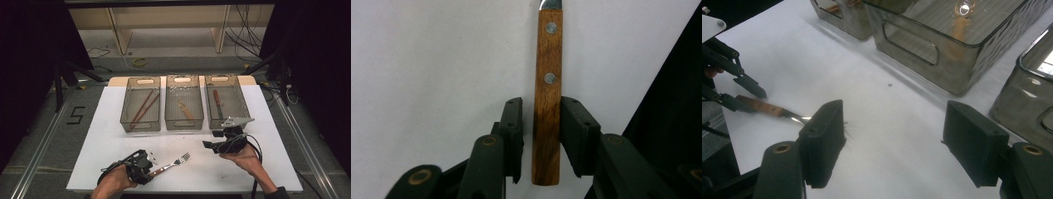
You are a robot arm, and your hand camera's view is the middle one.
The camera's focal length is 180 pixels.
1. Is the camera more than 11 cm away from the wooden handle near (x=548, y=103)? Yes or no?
no
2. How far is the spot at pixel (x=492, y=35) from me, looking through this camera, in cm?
10.9 cm
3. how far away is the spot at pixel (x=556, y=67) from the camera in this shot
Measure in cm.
8.9 cm
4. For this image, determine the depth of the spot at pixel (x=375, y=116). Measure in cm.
10.9 cm
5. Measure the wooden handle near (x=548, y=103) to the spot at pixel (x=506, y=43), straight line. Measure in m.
0.047 m
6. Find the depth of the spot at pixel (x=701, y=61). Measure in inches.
5.2 in
